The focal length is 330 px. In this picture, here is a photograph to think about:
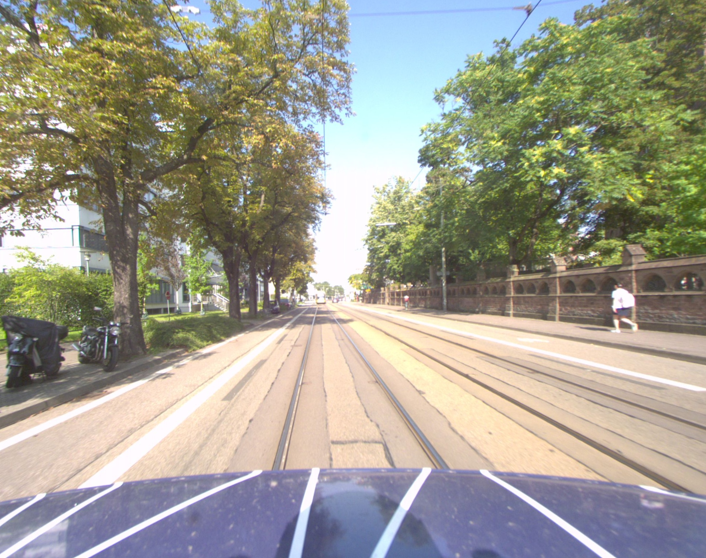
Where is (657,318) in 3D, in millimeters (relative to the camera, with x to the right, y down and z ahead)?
(9414, 1285, 11383)

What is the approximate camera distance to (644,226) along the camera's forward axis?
22535 mm

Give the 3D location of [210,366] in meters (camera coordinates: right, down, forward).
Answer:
(-3.70, 2.25, 7.98)

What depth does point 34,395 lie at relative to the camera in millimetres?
5354

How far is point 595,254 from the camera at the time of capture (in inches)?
826

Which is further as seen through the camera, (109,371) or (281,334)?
(281,334)

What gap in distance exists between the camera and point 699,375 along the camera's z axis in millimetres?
7254

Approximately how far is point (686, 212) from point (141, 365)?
700 inches

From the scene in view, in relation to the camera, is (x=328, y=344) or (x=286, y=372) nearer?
(x=286, y=372)

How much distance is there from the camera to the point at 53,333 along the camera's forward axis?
6.05 metres

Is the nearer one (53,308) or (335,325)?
(53,308)

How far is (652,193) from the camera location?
19.0 m

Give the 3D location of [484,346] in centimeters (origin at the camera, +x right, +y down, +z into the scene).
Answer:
(396, 212, 1052)

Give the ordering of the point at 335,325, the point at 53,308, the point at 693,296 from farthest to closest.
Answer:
the point at 335,325 → the point at 53,308 → the point at 693,296

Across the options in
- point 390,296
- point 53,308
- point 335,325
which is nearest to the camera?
point 53,308

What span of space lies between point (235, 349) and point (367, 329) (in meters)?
7.39

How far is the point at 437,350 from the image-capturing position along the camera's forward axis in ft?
32.2

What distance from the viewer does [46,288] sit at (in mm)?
13696

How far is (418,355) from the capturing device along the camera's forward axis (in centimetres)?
932

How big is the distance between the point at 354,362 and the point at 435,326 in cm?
979

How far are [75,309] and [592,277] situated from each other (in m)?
24.6

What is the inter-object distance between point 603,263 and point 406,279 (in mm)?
28913

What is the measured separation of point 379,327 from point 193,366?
10.6m
